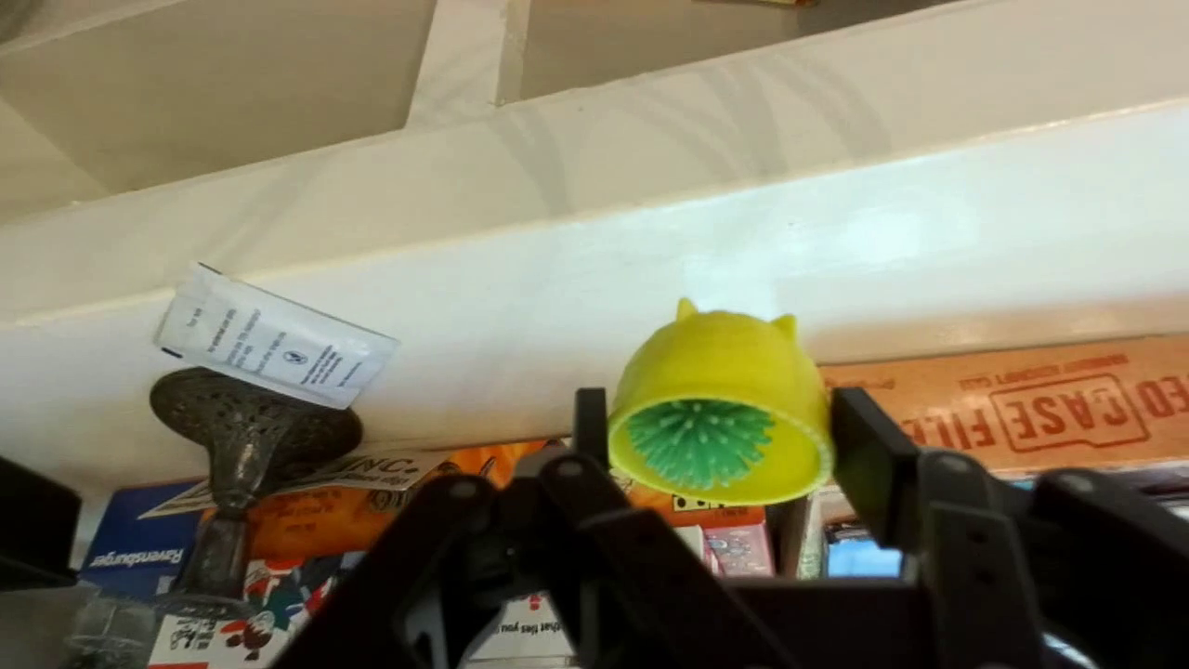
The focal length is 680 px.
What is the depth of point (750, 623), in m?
0.077
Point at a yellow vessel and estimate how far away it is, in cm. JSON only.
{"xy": [720, 358], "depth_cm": 14.9}
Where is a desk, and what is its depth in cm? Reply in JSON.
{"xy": [556, 288], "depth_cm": 24.5}
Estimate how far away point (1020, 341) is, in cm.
27.0
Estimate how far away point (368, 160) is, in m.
0.264
